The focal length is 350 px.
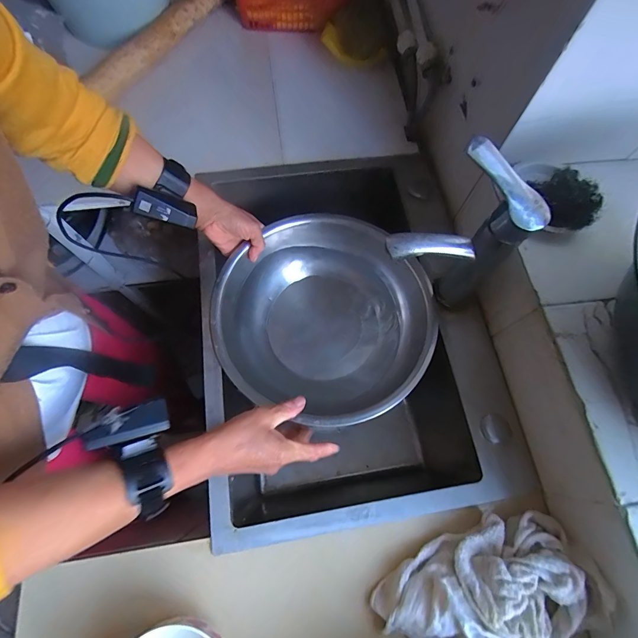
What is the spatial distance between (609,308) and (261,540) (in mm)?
474

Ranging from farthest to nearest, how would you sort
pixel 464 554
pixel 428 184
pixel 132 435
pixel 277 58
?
1. pixel 277 58
2. pixel 428 184
3. pixel 464 554
4. pixel 132 435

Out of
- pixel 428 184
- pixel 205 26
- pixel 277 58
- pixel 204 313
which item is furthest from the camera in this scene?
pixel 205 26

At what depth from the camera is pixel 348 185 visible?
632mm

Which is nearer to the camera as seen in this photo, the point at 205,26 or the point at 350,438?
the point at 350,438

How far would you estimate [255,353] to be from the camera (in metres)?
0.510

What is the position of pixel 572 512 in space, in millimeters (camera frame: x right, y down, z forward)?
(276, 211, 379)

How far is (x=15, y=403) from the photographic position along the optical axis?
1.036ft

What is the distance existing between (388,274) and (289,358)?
205 mm

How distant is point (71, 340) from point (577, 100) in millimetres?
602

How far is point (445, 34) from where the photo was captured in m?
0.607

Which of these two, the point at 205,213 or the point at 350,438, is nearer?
the point at 205,213

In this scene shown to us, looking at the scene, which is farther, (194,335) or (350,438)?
(194,335)

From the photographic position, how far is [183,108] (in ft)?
2.766

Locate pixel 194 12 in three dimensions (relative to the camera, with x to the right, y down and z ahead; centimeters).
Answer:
(-24.7, -60.8, 68.9)

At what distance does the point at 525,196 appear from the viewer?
33.9cm

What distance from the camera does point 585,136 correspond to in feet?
1.430

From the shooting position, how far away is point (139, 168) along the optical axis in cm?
40.8

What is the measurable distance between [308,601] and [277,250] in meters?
0.478

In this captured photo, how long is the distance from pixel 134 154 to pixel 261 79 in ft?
1.432

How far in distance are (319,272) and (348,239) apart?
2.75 inches

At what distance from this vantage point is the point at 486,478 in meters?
0.429

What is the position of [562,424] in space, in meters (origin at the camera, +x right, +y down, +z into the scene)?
(0.273, 0.118, 0.390)
